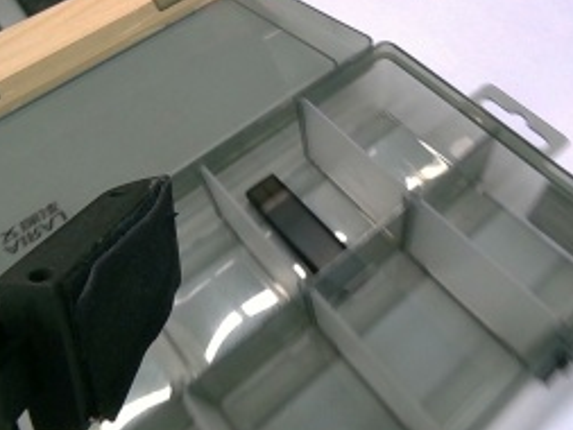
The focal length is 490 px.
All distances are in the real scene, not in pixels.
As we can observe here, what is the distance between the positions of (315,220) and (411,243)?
41 millimetres

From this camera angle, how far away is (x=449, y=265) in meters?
0.175

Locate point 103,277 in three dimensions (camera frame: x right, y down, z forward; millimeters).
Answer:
(-26, 9, 74)

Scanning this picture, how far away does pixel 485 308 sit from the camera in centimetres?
17.2

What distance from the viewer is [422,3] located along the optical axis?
0.275 metres

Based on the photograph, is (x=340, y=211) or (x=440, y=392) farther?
(x=340, y=211)

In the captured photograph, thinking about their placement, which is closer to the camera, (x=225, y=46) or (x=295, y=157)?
(x=295, y=157)

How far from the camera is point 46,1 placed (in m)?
1.403

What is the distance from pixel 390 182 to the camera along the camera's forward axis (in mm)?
174

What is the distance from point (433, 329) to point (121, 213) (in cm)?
13.7

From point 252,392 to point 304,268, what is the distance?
5.0 cm

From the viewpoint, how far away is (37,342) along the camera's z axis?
2.76 inches

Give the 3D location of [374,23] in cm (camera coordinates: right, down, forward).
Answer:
(5.0, -10.8, 27.1)

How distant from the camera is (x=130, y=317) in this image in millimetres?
82

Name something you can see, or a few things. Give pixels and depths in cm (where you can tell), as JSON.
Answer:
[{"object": "open organizer box", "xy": [207, 134]}, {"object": "small black block", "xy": [297, 227], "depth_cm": 20.4}]

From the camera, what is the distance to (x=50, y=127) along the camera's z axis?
256 mm

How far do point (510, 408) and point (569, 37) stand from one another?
0.658 feet

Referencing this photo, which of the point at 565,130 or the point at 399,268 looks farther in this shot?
the point at 565,130
